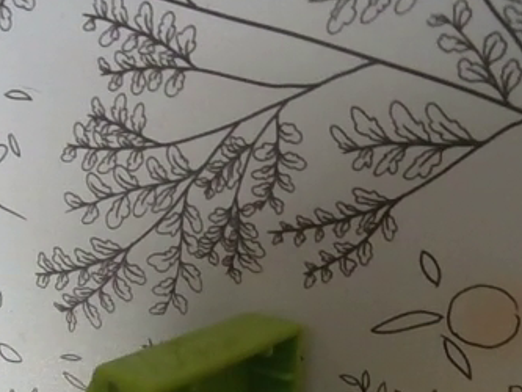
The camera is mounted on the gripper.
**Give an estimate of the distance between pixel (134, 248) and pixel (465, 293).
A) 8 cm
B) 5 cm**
B

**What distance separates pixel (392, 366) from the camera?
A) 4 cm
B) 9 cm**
B

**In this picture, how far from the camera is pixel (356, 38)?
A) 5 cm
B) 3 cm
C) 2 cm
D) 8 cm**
D

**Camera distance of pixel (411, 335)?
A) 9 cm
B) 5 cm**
A

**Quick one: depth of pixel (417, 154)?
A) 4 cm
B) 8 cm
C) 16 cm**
B

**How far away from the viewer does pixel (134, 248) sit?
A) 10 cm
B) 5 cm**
A

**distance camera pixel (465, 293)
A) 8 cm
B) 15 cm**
A

